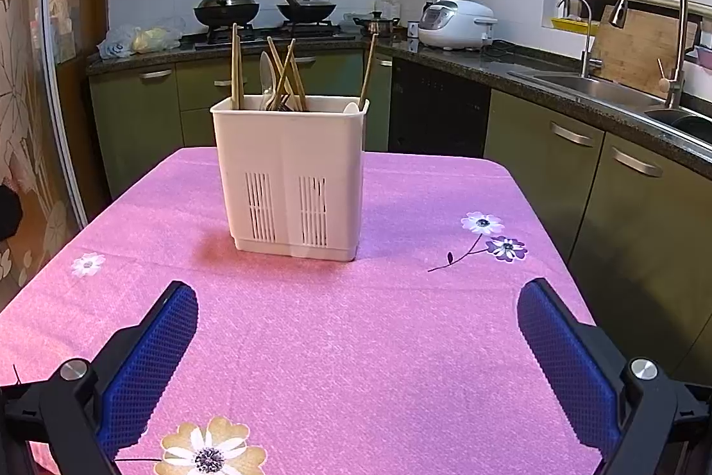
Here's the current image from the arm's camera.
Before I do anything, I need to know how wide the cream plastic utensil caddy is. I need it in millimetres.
I'd put it at 139 millimeters.

